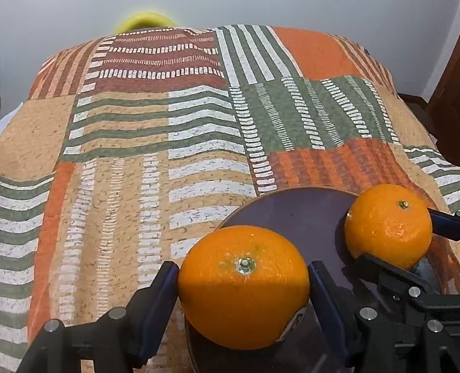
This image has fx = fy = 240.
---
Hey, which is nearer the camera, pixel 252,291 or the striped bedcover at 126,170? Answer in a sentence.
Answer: It's pixel 252,291.
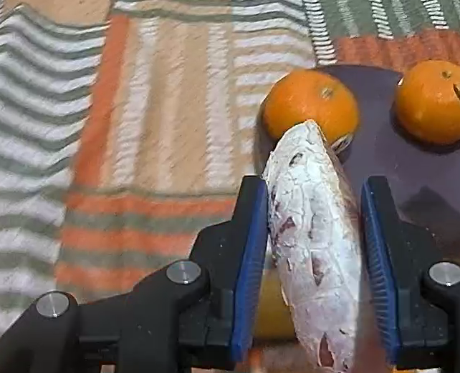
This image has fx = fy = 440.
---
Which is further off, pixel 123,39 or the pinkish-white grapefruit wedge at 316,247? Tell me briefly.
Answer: Pixel 123,39, by depth.
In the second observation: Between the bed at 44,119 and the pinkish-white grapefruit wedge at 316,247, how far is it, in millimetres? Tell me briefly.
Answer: 266 millimetres or so.
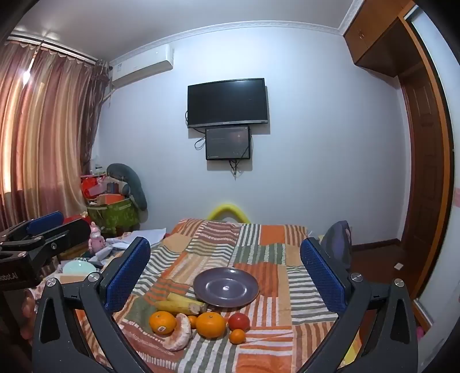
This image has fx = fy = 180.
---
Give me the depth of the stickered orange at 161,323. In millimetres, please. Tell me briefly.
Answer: Looks like 286 millimetres.
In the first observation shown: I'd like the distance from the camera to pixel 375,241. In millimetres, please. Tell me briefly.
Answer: Somewhere near 129 millimetres.
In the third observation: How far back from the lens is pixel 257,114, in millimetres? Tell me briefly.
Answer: 1415 millimetres, roughly.
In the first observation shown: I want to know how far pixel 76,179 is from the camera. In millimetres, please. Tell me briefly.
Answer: Approximately 194 millimetres.
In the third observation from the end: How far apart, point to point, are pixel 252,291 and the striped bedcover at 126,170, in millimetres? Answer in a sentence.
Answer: It's about 166 millimetres.
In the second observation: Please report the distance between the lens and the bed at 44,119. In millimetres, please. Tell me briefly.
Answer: Estimated at 309 millimetres.
